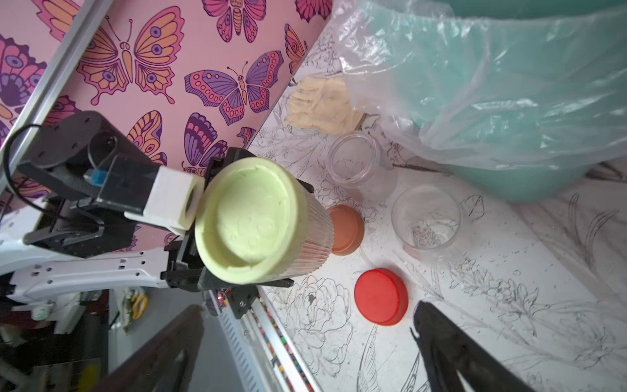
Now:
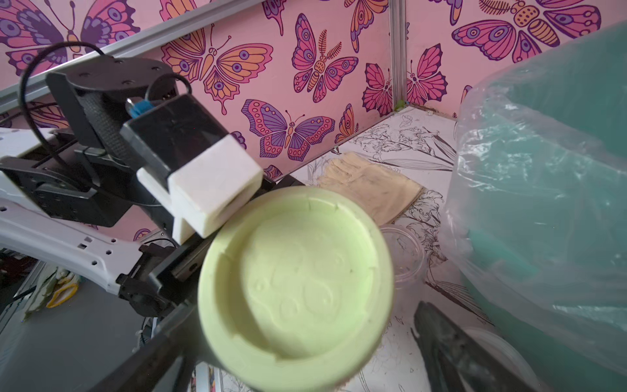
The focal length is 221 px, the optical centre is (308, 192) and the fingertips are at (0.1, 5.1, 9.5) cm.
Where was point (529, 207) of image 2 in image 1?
[402, 75]
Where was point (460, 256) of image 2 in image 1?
[400, 135]
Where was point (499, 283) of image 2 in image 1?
[420, 144]
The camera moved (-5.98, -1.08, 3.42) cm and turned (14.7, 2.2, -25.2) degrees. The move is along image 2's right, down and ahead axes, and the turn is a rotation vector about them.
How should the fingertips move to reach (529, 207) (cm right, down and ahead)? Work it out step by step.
In image 1: (402, 75)
Lens distortion: small
With the camera's turn undone = (402, 75) rotated by (-14.7, -2.2, 25.2) degrees = (412, 183)
Shift in x = 412 − 529 = -117 px
Pixels from centre = 412 − 308 = 104 px
Depth = (focal length × move right − pixels from centre × move ahead) ÷ shift = (221 × (-5.98) − 104 × 3.42) ÷ (-117) = (-1321.58 − 355.68) ÷ (-117) = -1677.26 ÷ (-117) = 14.3 cm
Right of the camera = (x − centre x) × depth ÷ focal length = (529 − 308) × 14.3 ÷ 221 = 14.3 cm
Down from the camera = (y − centre y) × depth ÷ focal length = (207 − 192) × 14.3 ÷ 221 = 1.0 cm
Offset = (right, down, depth) − fingertips = (14.3, 1.0, 14.3) − (0.1, 5.1, 9.5) = (14.2, -4.1, 4.8) cm
Between the fingers? no
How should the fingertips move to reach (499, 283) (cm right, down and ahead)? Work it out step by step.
In image 1: (420, 144)
Lens distortion: small
With the camera's turn undone = (420, 144) rotated by (-14.7, -2.2, 25.2) degrees = (408, 249)
Shift in x = 408 − 499 = -91 px
Pixels from centre = 408 − 308 = 100 px
Depth = (focal length × move right − pixels from centre × move ahead) ÷ shift = (221 × (-5.98) − 100 × 3.42) ÷ (-91) = (-1321.58 − 342) ÷ (-91) = -1663.58 ÷ (-91) = 18.3 cm
Right of the camera ≈ 15.9 cm
Down from the camera ≈ 7.0 cm
Offset = (right, down, depth) − fingertips = (15.9, 7.0, 18.3) − (0.1, 5.1, 9.5) = (15.8, 1.9, 8.8) cm
Between the fingers? no
